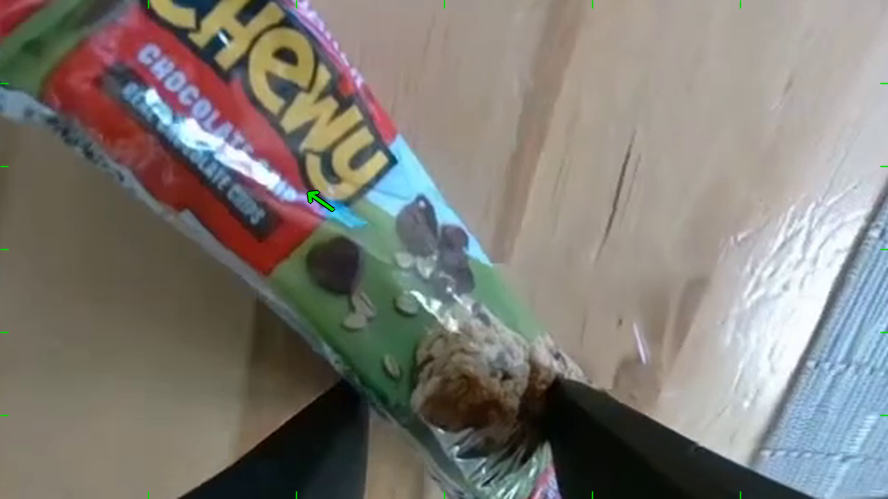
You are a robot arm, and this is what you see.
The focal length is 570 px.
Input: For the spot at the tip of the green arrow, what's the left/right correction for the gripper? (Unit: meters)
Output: 0.024 m left
